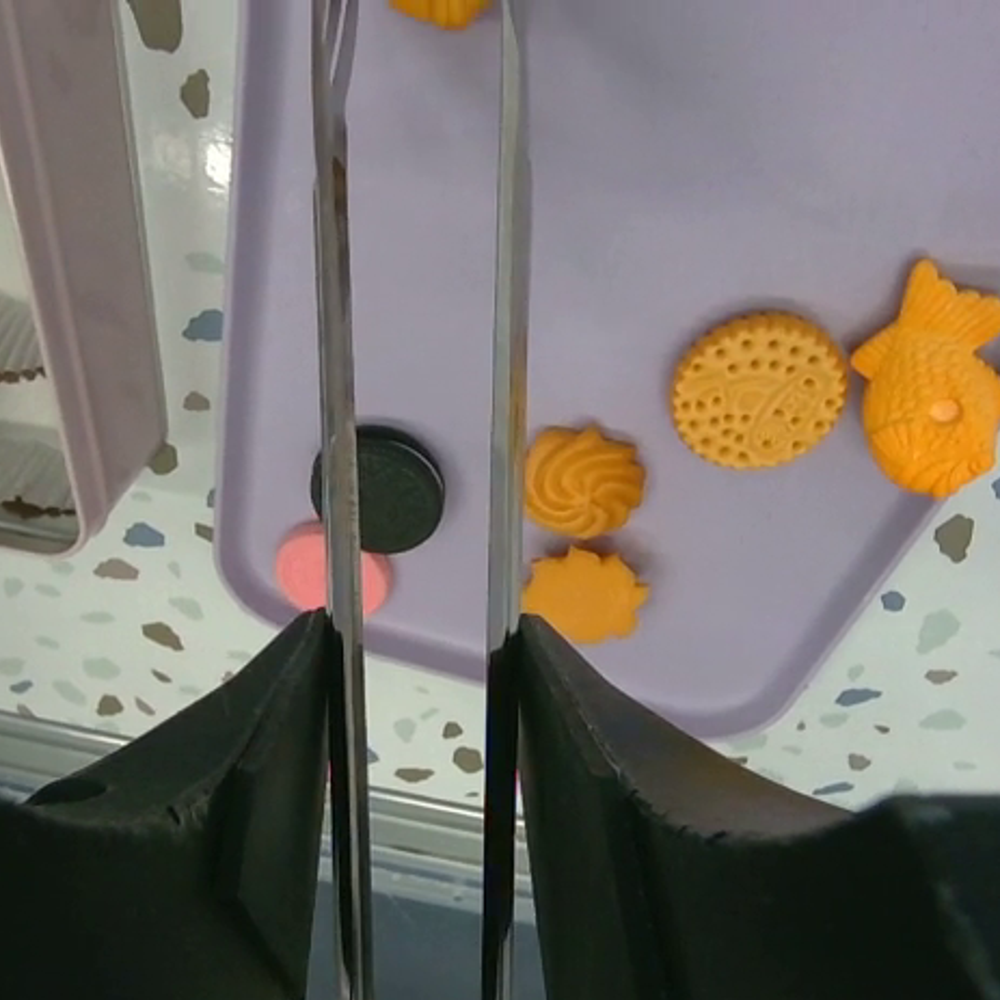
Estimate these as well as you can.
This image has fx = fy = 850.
Q: What's the sideways direction that gets the gripper clear of the purple tray @ column 767, row 152?
A: left
Q: To get to the orange swirl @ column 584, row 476 in this view, which way must the black cookie @ column 398, row 474 slide, left or right?
A: right
Q: Is the orange cookie @ column 757, row 400 to the right or left of the gripper in the image?
A: right
